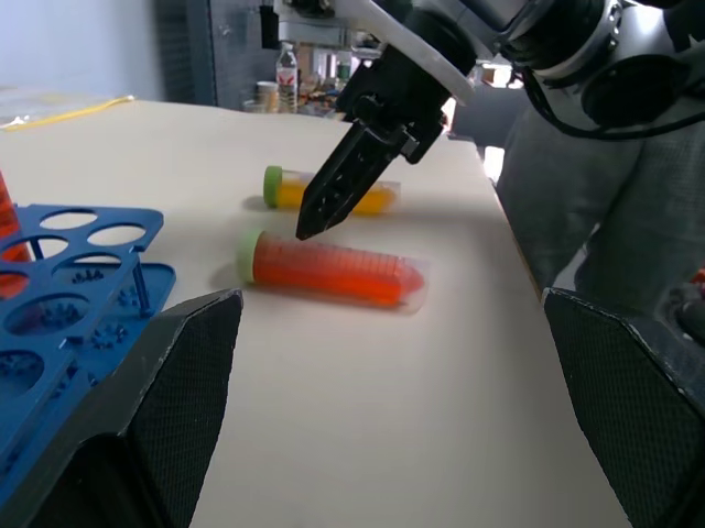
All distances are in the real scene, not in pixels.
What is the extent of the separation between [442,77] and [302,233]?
4.91 inches

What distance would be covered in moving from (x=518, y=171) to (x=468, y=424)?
729 mm

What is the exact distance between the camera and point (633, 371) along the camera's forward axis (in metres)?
0.069

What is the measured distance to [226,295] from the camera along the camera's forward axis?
0.296 feet

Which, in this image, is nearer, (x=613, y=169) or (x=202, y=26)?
(x=613, y=169)

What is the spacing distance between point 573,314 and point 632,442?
0.027 meters

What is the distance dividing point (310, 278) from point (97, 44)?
3.112 feet

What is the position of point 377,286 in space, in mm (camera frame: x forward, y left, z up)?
(251, -14, -11)

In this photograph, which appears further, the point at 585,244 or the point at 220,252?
the point at 585,244

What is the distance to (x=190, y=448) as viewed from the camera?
2.78 inches

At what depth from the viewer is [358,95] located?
0.243 m

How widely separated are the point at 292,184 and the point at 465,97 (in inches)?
6.85

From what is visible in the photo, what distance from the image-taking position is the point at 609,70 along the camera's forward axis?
259 millimetres

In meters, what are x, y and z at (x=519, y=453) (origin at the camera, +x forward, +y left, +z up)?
(0.174, -0.067, -0.076)

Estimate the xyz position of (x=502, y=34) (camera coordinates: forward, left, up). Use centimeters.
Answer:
(22.8, -8.0, 12.5)

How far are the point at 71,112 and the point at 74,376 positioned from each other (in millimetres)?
586

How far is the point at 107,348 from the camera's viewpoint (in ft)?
0.666

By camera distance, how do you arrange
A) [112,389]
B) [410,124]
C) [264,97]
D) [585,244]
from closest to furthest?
1. [112,389]
2. [410,124]
3. [585,244]
4. [264,97]

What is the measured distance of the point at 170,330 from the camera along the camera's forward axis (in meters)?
0.071

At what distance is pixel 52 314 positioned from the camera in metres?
0.201

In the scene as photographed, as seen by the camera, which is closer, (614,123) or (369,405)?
(369,405)

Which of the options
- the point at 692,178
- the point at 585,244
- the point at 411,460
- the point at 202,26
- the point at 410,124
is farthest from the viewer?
the point at 202,26

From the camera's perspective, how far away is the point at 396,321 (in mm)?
245
